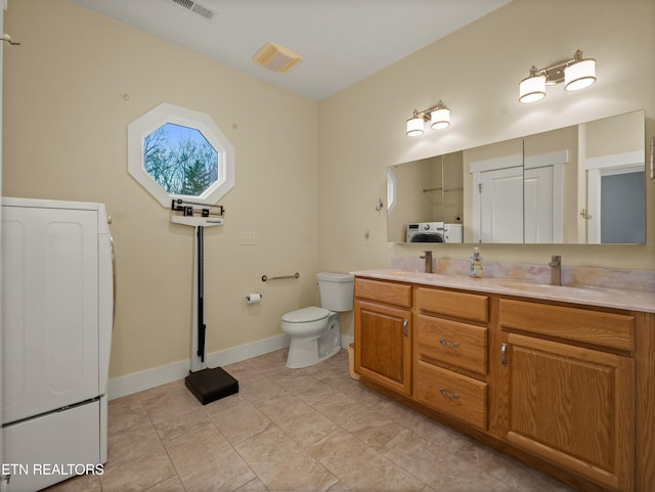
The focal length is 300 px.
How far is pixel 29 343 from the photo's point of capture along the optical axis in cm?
133

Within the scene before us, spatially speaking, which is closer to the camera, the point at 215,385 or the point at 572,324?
the point at 572,324

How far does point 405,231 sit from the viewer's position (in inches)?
102

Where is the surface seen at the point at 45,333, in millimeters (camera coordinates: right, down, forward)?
(-1288, 402, 1362)

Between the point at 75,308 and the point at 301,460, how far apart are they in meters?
1.36

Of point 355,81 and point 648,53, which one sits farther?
point 355,81

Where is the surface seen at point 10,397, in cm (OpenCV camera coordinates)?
(-137, 65, 129)

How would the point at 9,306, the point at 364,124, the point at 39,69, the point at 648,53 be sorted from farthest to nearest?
the point at 364,124, the point at 39,69, the point at 648,53, the point at 9,306

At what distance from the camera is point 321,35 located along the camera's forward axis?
235cm

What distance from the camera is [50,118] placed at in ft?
6.42

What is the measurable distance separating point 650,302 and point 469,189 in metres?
1.21

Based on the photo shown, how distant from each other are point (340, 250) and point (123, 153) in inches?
82.0

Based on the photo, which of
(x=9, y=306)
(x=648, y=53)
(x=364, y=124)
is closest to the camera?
(x=9, y=306)

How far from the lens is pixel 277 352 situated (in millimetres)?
3068

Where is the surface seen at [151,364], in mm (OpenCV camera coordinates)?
(-1391, 941, 2363)

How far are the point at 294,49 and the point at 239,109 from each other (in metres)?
0.75

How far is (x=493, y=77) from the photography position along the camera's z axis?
210cm

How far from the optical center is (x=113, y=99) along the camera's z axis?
7.17 feet

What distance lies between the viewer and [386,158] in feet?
9.17

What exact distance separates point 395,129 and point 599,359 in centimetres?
219

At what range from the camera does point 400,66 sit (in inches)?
105

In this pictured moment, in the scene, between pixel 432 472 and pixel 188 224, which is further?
pixel 188 224

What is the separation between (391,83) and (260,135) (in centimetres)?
135
